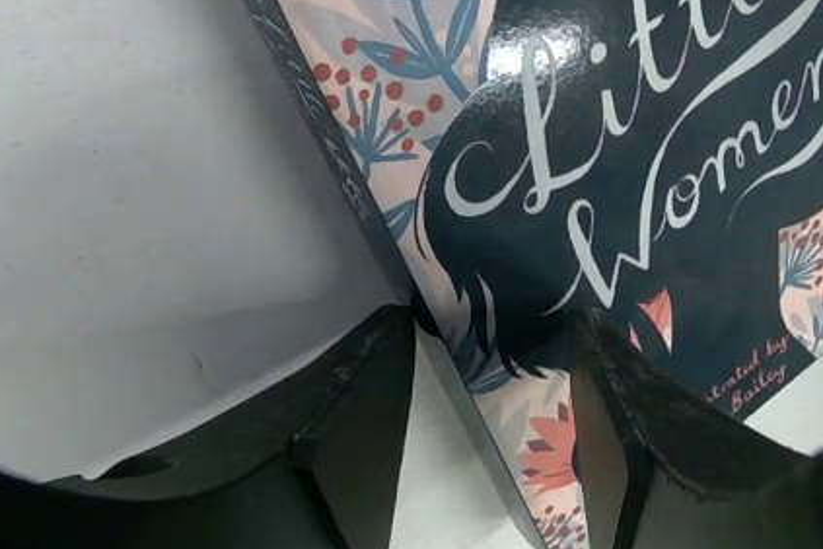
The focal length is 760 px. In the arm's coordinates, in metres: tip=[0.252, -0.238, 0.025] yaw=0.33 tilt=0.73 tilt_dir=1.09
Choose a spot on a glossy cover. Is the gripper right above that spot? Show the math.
Glossy cover: pixel (670, 111)
Where the gripper would land: (489, 321)
Error right in the picture ≈ 0.037 m
Error up in the picture ≈ 0.038 m
Picture right, in the arm's axes = (cos(yaw), sin(yaw)) = (cos(0.33), sin(0.33)) = (0.946, 0.324)
Picture up, in the arm's axes = (-sin(yaw), cos(yaw)) = (-0.324, 0.946)
Move = error right × picture right + error up × picture up = 0.037 × (0.946, 0.324) + 0.038 × (-0.324, 0.946) = (0.023, 0.048) m
Goal = tip + move = (0.252, -0.238) + (0.023, 0.048) = (0.275, -0.190) m
Distance to move = √(0.023² + 0.048²) = 0.053 m
Lined up (within 0.02 m)? 0.053 ≥ 0.02, so no
